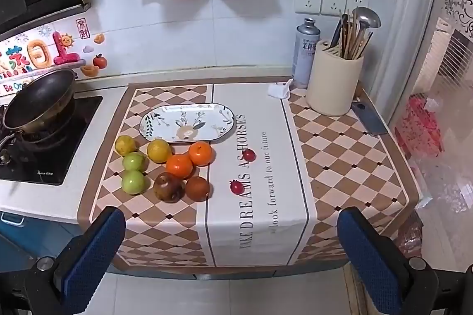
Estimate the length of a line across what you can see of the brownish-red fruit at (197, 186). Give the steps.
Actual size: about 5.8 cm
Edge pixels: (197, 176), (197, 201)
Size in the image = 201 - 176 = 25 px
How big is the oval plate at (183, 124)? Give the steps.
Actual size: about 28.3 cm
Edge pixels: (139, 125), (234, 121)
Size in the image = sqrt((234 - 139)^2 + (125 - 121)^2) = 95 px
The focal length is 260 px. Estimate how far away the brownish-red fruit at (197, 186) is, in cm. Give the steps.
Distance = focal length * actual size / size in the image = 260 * 5.8 / 25 = 60.3 cm
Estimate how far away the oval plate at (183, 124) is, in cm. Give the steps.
Distance = focal length * actual size / size in the image = 260 * 28.3 / 95 = 77.5 cm
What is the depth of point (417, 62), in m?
0.663
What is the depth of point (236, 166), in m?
0.646
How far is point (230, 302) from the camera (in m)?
1.034
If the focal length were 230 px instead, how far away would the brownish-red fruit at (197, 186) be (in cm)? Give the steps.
Distance = focal length * actual size / size in the image = 230 * 5.8 / 25 = 53.4 cm
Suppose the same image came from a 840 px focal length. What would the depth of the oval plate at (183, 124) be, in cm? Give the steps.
Distance = focal length * actual size / size in the image = 840 * 28.3 / 95 = 250.2 cm
